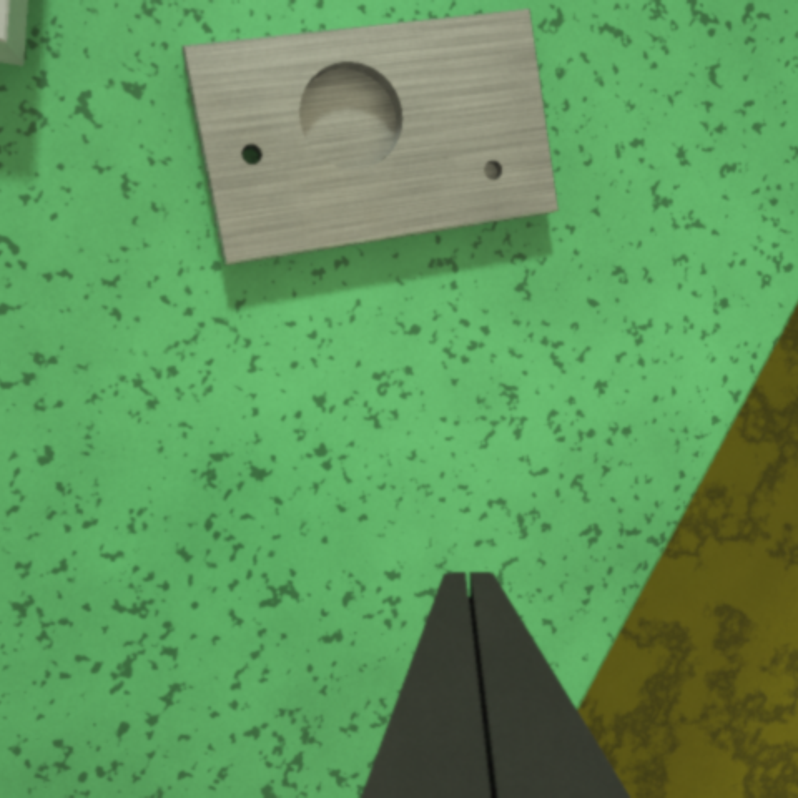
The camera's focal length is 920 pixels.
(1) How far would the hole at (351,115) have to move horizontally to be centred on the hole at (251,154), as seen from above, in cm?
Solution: 2.4 centimeters.
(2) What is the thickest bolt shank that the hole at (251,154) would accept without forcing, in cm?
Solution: 0.5 centimeters.
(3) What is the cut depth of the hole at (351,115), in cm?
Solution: 0.7 centimeters.
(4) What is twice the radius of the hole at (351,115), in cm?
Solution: 2.4 centimeters.
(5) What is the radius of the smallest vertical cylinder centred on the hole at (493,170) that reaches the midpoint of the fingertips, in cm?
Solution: 8.4 centimeters.
